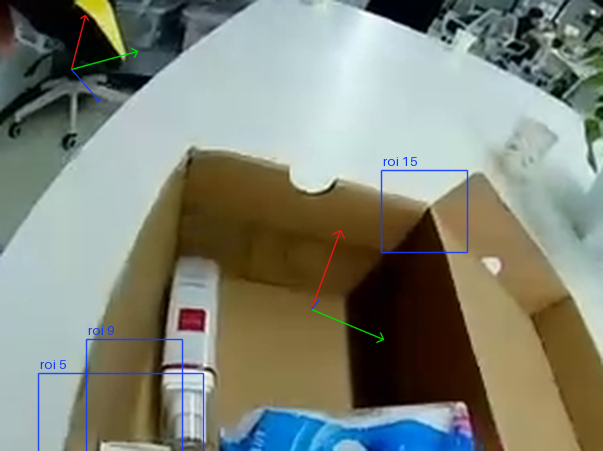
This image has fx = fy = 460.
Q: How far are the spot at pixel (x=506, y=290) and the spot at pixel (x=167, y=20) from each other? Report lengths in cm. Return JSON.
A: {"answer_cm": 242.8}
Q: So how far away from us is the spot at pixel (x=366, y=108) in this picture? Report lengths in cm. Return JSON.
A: {"answer_cm": 64.6}
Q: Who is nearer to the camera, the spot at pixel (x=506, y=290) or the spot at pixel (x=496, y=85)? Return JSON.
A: {"answer": "spot at pixel (x=506, y=290)"}
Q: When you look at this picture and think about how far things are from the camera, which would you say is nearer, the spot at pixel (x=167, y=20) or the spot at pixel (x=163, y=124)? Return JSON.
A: {"answer": "spot at pixel (x=163, y=124)"}
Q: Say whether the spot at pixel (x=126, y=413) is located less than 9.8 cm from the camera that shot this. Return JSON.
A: {"answer": false}
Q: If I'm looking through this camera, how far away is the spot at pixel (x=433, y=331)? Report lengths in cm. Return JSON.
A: {"answer_cm": 22.1}
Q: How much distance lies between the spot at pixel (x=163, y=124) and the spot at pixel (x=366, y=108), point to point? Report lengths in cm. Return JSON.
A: {"answer_cm": 30.6}
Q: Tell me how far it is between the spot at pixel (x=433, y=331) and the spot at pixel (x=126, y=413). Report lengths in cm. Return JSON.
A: {"answer_cm": 15.8}
